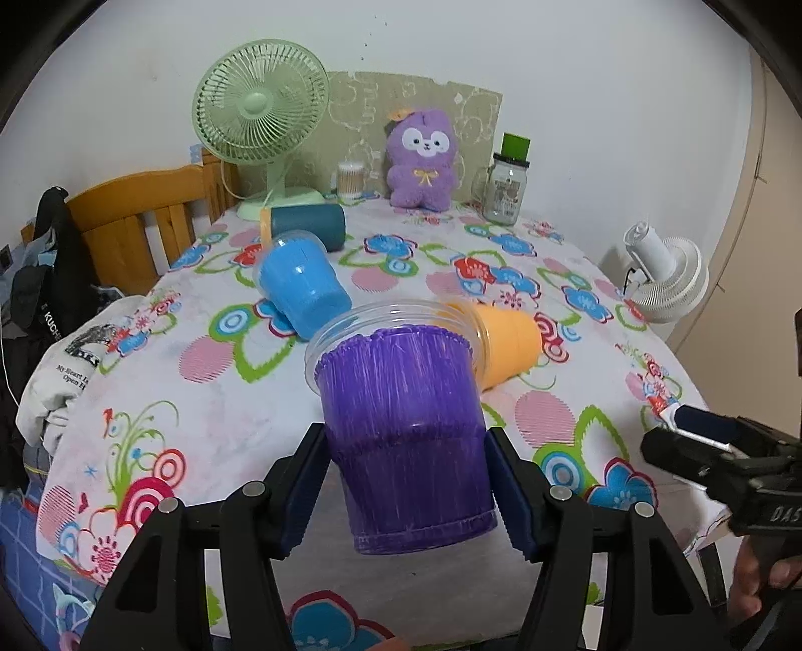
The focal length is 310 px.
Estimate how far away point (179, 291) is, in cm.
30.1
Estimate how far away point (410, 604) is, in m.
0.123
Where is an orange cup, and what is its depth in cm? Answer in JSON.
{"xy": [511, 333], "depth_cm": 20.5}
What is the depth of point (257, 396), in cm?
21.3
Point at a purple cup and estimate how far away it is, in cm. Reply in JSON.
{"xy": [399, 394], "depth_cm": 9.4}
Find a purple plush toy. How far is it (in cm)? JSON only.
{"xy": [421, 145], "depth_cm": 49.0}
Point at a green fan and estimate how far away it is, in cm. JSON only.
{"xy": [265, 109], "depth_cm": 30.8}
